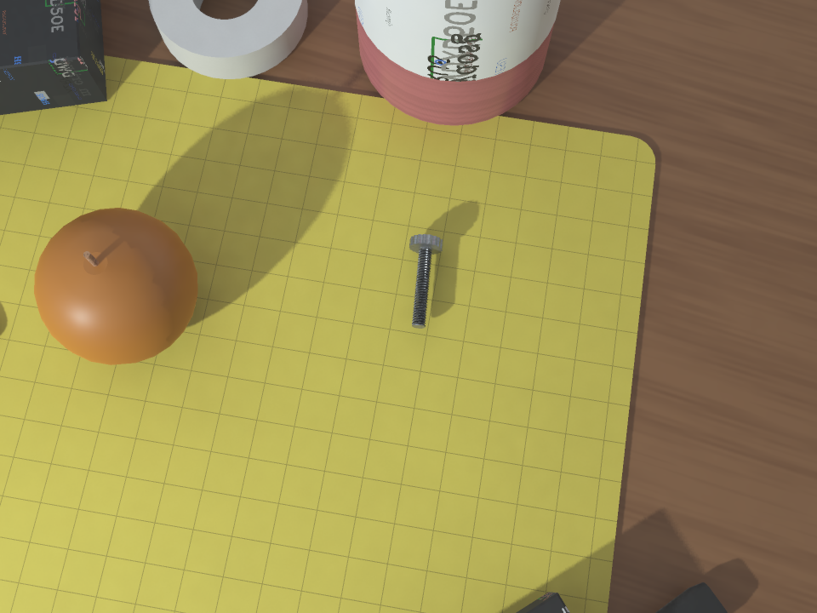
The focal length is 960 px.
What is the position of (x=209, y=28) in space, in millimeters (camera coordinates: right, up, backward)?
(-89, 124, -431)

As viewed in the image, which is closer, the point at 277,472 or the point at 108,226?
the point at 108,226

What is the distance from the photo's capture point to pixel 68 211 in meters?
0.43

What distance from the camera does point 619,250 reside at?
0.42 meters

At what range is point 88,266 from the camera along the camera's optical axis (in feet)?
1.18

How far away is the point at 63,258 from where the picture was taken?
362 millimetres

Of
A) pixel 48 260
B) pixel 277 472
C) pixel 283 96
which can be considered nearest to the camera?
pixel 48 260

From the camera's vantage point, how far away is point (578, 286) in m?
0.42

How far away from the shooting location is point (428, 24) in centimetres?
36.3

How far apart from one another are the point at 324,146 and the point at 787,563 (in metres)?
0.26

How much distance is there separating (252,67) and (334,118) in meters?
0.04

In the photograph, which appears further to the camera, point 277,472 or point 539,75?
point 539,75

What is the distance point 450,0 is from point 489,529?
205mm

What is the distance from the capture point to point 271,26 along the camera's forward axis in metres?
0.43

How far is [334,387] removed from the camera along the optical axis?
1.329ft

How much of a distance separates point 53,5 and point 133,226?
11.6cm

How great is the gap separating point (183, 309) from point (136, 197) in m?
0.08

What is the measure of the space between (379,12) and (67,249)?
15.0cm

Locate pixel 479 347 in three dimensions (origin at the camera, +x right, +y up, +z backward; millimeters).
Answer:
(30, -18, -410)

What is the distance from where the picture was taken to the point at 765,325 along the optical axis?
41.4cm

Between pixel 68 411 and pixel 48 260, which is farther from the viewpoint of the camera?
pixel 68 411

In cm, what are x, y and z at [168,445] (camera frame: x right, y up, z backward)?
(-9.9, -5.7, -39.8)

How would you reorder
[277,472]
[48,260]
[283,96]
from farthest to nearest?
[283,96] > [277,472] > [48,260]
